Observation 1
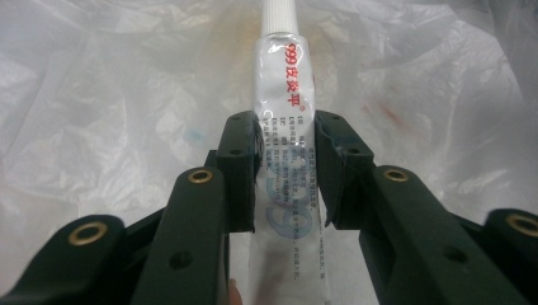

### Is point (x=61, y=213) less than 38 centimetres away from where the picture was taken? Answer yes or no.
yes

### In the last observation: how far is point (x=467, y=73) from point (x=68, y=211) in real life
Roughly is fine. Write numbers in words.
thirty-two centimetres

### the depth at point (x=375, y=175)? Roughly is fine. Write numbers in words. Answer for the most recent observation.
eight centimetres

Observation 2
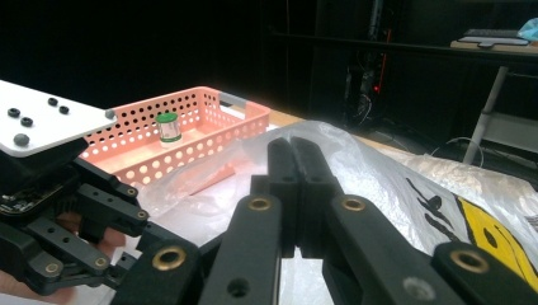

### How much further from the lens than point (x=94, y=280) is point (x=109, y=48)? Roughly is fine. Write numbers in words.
eighty-seven centimetres

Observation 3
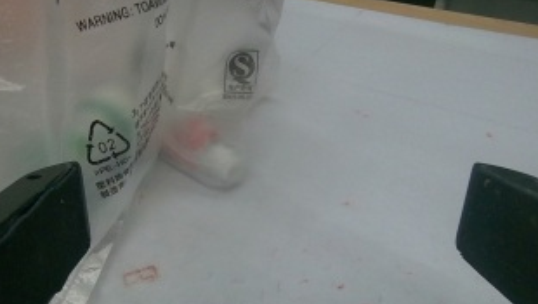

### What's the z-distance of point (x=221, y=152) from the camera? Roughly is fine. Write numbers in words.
twenty centimetres

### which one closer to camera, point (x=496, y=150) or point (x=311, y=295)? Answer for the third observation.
point (x=311, y=295)

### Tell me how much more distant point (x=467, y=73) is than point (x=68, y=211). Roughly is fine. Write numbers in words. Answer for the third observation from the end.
nine centimetres

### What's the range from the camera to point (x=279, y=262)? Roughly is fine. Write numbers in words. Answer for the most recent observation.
fifteen centimetres

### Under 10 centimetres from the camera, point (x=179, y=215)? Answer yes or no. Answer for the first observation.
yes

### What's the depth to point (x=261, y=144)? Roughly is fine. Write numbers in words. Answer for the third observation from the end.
ten centimetres

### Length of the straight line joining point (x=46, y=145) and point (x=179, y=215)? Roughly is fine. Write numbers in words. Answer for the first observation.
seventeen centimetres

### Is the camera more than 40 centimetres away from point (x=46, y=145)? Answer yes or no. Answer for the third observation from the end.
no

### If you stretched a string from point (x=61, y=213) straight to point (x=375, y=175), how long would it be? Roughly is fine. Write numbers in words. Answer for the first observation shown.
seventeen centimetres

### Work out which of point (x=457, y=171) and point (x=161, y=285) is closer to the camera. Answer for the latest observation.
point (x=161, y=285)

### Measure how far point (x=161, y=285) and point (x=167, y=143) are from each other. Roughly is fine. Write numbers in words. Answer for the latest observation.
nine centimetres

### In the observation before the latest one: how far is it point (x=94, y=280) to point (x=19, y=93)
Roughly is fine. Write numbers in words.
eleven centimetres

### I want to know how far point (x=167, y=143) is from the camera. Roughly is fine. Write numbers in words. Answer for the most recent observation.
twenty-one centimetres

